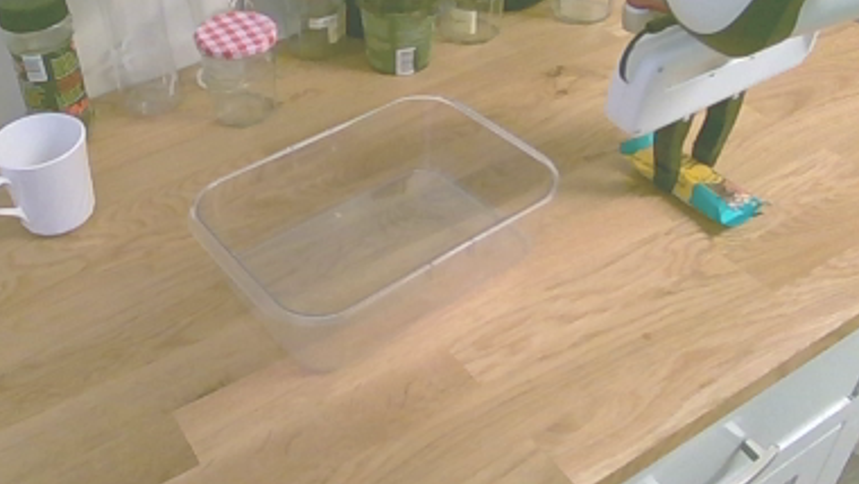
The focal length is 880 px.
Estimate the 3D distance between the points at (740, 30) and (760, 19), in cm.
1.4
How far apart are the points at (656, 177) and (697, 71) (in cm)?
13.5
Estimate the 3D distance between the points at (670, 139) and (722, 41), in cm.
22.6
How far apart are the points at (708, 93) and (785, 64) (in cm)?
8.6
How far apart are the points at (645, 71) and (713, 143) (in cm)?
16.2
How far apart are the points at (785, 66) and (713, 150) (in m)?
0.089
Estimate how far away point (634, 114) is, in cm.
67.4
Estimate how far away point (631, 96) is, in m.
0.670
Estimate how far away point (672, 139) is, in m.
0.738
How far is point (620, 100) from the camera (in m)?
0.681
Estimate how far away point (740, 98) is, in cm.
74.3
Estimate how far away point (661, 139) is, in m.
0.753
